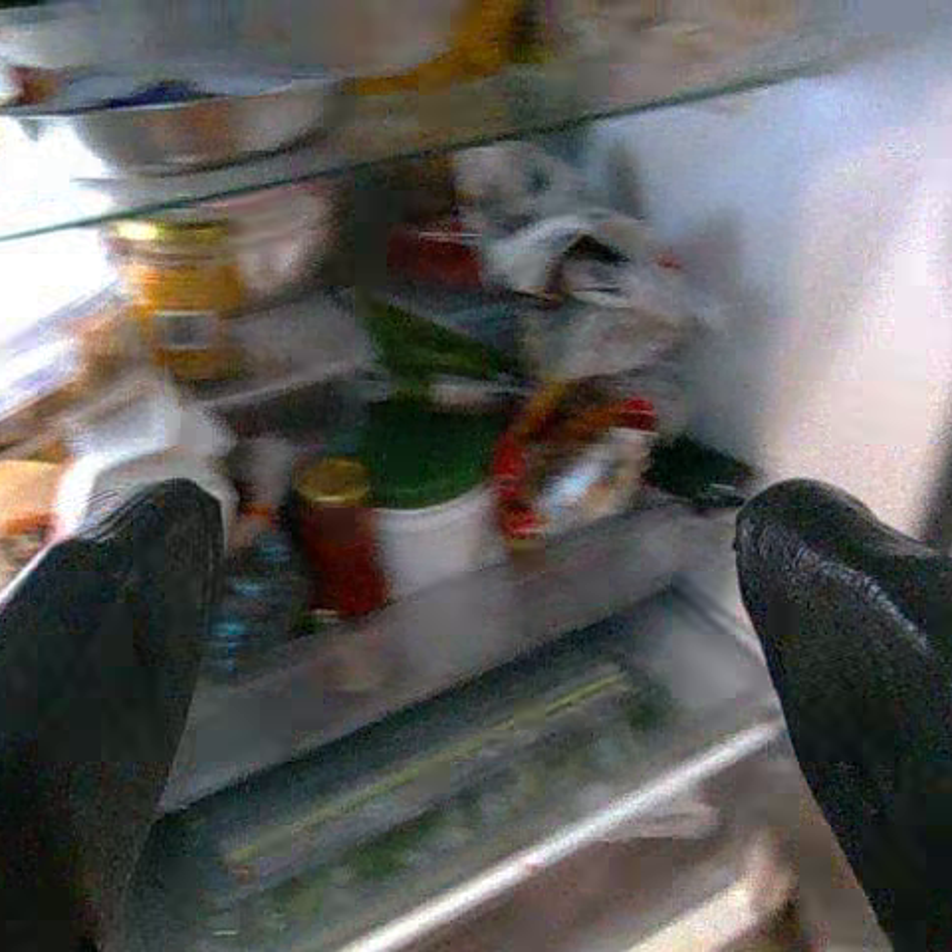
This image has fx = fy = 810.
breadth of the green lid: 8.1 cm
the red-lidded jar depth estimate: 45.5 cm
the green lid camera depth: 47.5 cm
